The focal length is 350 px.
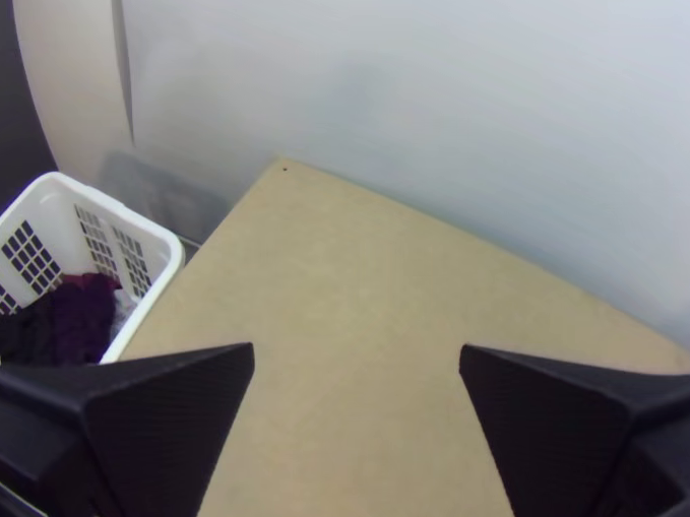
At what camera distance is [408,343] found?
40.9cm

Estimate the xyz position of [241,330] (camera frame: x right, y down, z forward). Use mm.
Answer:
(-119, 82, 383)

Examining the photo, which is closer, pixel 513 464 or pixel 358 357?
pixel 513 464

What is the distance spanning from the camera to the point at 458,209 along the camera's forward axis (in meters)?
0.54

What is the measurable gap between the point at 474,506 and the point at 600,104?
511 millimetres

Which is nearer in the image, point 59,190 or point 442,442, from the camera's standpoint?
point 442,442

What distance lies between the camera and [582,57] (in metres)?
0.30

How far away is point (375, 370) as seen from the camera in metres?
0.38

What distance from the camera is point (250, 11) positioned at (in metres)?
0.39

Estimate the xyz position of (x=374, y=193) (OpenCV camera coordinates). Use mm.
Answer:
(47, -105, 557)

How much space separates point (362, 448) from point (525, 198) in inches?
16.39

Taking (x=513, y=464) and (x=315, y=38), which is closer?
(x=513, y=464)

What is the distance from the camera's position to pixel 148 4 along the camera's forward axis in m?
0.41

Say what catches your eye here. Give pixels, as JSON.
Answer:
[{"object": "white laundry basket", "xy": [51, 201]}]

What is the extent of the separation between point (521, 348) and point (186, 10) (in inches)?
27.99

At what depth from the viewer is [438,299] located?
0.46m

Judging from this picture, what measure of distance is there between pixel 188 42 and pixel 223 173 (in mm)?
272

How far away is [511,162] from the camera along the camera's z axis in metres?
0.45
